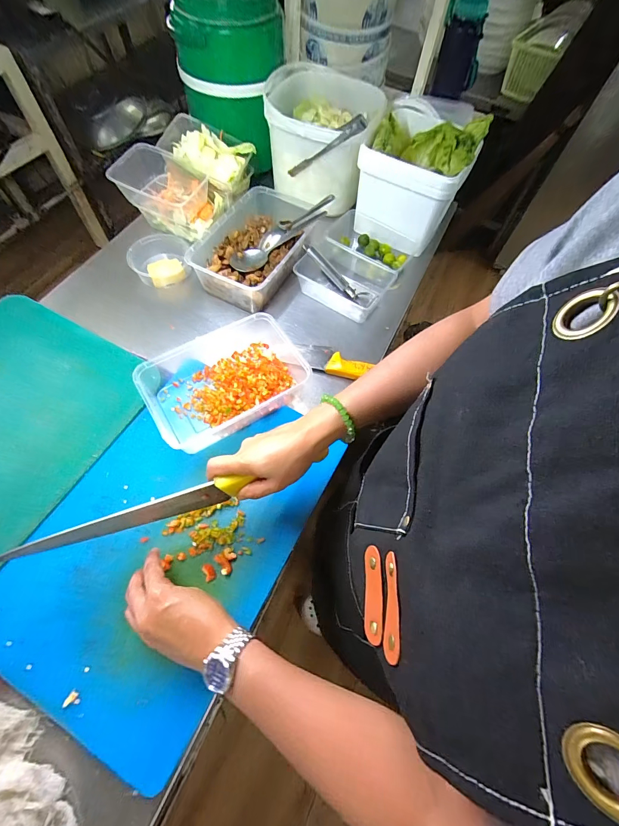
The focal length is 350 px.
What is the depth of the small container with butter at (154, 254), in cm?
68.7
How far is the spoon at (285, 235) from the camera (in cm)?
66.8
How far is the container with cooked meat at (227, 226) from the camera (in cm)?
68.7
